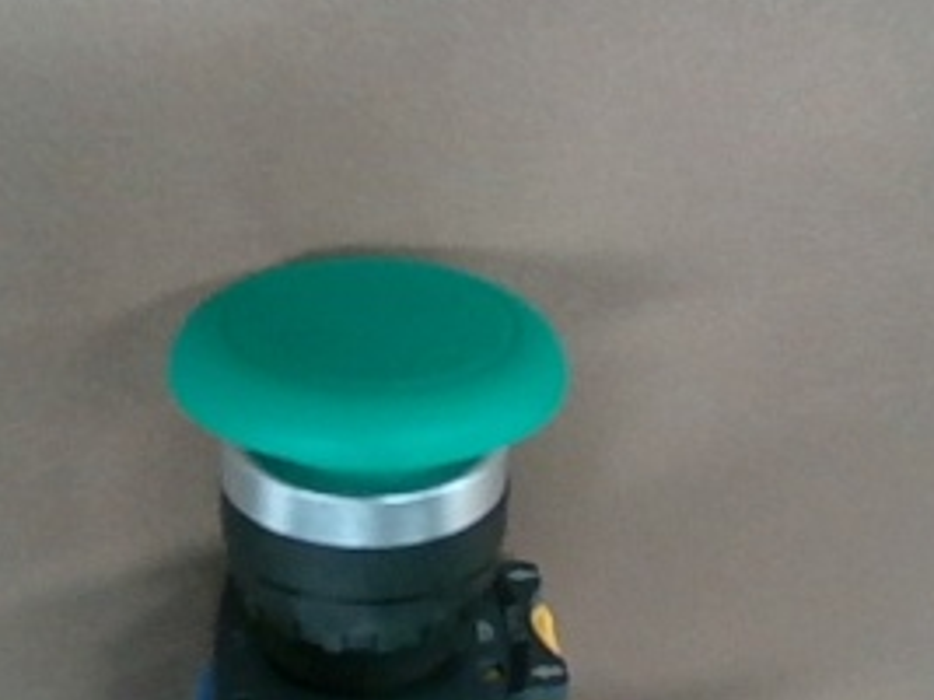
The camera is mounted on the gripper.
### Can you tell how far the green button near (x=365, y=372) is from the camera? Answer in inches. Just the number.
5.0

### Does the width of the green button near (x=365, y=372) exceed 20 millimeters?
Yes

